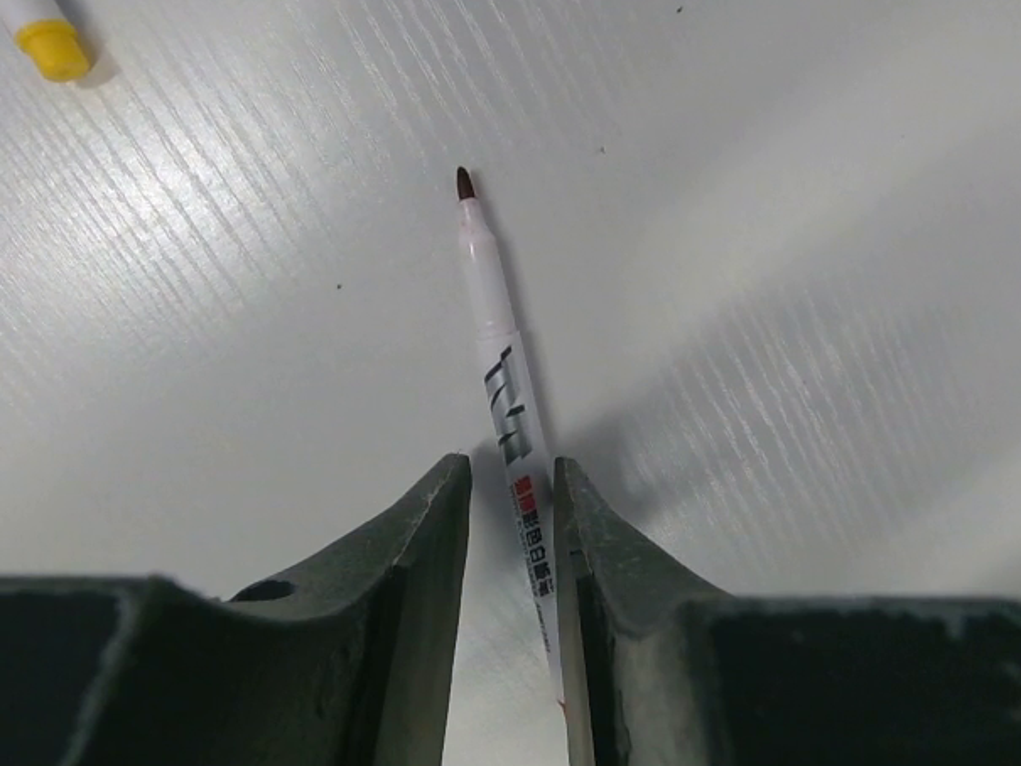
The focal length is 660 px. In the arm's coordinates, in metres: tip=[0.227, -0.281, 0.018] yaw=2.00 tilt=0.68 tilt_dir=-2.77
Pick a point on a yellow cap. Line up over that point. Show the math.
Yellow cap: at (51, 41)
Going straight down, the gripper lands at: (542, 469)
Gap right in the picture ~ -0.094 m
Gap up in the picture ~ 0.089 m
Picture right, in the arm's axes = (cos(yaw), sin(yaw)) = (cos(2.00), sin(2.00)) = (-0.416, 0.909)
Picture up, in the arm's axes = (-sin(yaw), cos(yaw)) = (-0.909, -0.416)
Move = gap right * picture right + gap up * picture up = -0.094 * (-0.416, 0.909) + 0.089 * (-0.909, -0.416) = (-0.042, -0.122) m
Target = tip + move = (0.227, -0.281) + (-0.042, -0.122) = (0.185, -0.403) m
Length of the move = sqrt((-0.042)**2 + (-0.122)**2) = 0.129 m
Already lined up (within 0.02 m)? 0.129 >= 0.02, so no
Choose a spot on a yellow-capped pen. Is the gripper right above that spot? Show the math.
Yellow-capped pen: at (31, 16)
Going straight down, the gripper lands at: (542, 469)
Gap right in the picture ~ -0.097 m
Gap up in the picture ~ 0.094 m
Picture right, in the arm's axes = (cos(yaw), sin(yaw)) = (cos(2.00), sin(2.00)) = (-0.416, 0.909)
Picture up, in the arm's axes = (-sin(yaw), cos(yaw)) = (-0.909, -0.416)
Move = gap right * picture right + gap up * picture up = -0.097 * (-0.416, 0.909) + 0.094 * (-0.909, -0.416) = (-0.045, -0.127) m
Target = tip + move = (0.227, -0.281) + (-0.045, -0.127) = (0.182, -0.408) m
Length of the move = sqrt((-0.045)**2 + (-0.127)**2) = 0.135 m
Lined up (within 0.02 m)? 0.135 >= 0.02, so no
